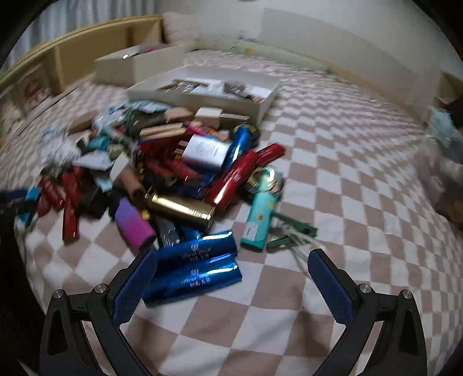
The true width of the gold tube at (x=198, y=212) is 2 cm.
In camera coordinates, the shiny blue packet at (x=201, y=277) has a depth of 12 cm.
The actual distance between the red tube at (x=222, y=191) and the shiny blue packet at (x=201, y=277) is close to 8 cm.
